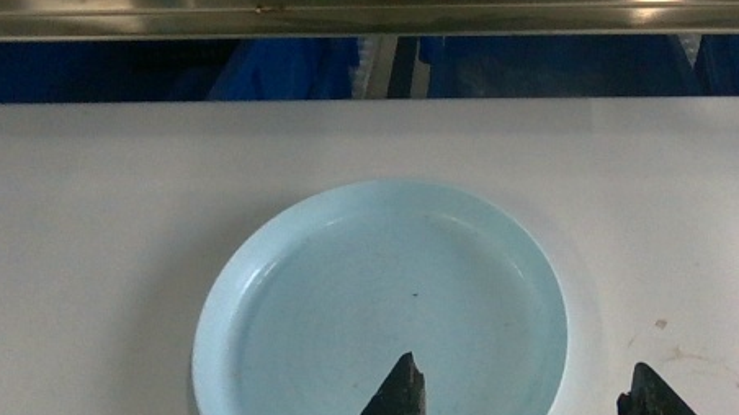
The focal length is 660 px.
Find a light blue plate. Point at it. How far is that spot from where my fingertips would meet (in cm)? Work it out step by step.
Where the fingertips would meet: pixel (520, 375), depth ≈ 10.1 cm
Light blue plate: pixel (380, 270), depth ≈ 36.2 cm
Forward = object depth − fingertip depth = 36.2 − 10.1 = 26.1 cm
Right of the fingertips ≈ -5.4 cm
Down from the fingertips ≈ 0.1 cm
Straight-line distance = √(forward² + right² + down²) = √(26.1² + (-5.4)² + 0.1²) = 26.7 cm
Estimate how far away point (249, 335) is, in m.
0.338
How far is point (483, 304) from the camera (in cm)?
34.9
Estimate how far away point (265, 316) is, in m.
0.345
